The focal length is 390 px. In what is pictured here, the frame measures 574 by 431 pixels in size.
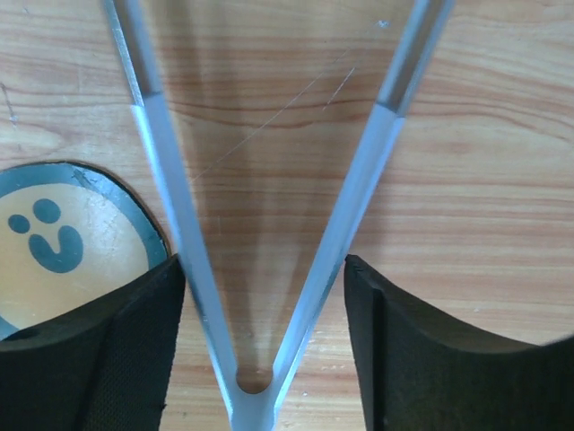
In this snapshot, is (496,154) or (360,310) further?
(496,154)

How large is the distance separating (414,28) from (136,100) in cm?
9.4

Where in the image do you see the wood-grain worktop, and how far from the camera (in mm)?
[524,180], 150 mm

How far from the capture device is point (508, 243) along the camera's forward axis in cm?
16.1

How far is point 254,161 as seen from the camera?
13.9 cm

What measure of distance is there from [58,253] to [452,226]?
0.156m

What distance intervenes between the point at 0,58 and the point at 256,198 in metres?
0.094

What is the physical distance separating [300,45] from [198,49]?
0.107 ft

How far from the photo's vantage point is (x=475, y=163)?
0.478 feet

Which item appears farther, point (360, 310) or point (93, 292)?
point (93, 292)

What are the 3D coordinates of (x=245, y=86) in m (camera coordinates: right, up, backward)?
(-0.014, 0.043, -0.128)

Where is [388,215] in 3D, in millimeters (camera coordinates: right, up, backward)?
(40, 0, -152)

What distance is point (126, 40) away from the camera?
0.120 meters

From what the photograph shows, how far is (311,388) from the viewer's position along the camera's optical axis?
0.615ft

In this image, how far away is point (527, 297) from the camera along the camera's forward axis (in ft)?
0.570

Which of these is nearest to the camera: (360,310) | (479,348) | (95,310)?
(479,348)

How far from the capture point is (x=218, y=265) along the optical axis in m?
0.156

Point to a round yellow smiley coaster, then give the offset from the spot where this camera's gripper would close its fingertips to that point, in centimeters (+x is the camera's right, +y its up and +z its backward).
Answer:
[48, 242], offset (-8.3, 0.8, 0.4)

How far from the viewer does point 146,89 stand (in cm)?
12.5
